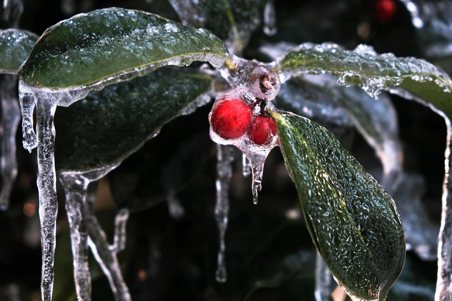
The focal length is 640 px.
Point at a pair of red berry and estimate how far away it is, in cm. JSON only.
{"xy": [241, 122], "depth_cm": 15.2}
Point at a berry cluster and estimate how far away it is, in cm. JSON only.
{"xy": [247, 109], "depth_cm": 15.4}
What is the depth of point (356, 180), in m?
0.152
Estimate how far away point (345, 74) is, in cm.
15.7
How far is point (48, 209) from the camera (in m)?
0.160
